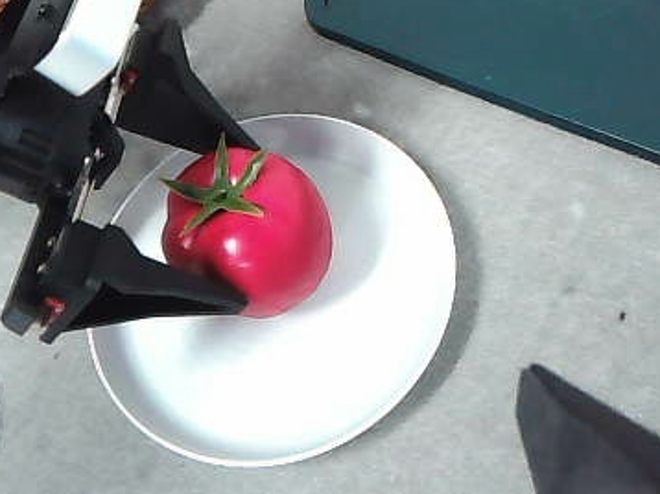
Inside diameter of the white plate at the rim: 6.8 inches
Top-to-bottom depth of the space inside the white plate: 0.6 inches
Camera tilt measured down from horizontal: 61 deg
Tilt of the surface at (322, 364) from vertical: 89 deg
